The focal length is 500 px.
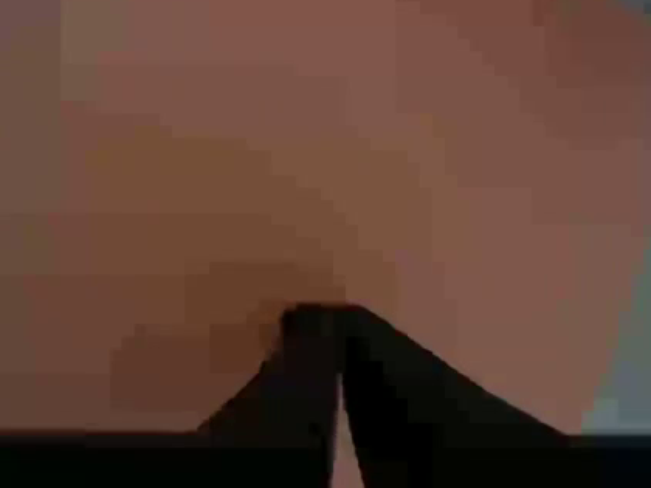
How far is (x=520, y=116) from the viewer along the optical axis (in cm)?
11.1

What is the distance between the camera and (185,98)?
0.084m

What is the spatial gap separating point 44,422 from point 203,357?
0.098 ft

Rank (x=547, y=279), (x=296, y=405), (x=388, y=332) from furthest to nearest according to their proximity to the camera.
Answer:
(x=547, y=279)
(x=388, y=332)
(x=296, y=405)

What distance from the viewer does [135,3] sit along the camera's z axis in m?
0.078

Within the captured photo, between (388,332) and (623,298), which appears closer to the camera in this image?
(388,332)

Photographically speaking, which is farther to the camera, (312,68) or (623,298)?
(623,298)

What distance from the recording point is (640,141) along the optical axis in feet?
0.410

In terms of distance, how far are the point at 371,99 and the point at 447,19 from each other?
0.074 ft

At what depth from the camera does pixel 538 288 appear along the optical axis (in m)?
0.123

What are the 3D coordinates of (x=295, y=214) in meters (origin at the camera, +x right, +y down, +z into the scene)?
(-0.006, -0.006, 0.096)

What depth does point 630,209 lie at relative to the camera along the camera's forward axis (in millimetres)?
128

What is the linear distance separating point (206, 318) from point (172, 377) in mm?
13

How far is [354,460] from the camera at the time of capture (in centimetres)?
11.0

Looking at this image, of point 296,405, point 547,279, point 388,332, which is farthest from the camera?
point 547,279

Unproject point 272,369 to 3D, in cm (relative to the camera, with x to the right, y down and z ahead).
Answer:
(-0.8, 1.8, 7.2)

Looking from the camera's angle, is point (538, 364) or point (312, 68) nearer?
point (312, 68)

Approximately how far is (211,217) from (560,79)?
82mm

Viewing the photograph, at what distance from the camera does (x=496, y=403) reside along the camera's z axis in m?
0.066

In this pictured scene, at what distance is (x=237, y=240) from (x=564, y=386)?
94 millimetres

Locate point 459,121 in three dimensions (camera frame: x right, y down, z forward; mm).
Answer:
(28, -25, 106)

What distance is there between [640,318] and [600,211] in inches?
1.33

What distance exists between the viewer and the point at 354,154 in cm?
9.8
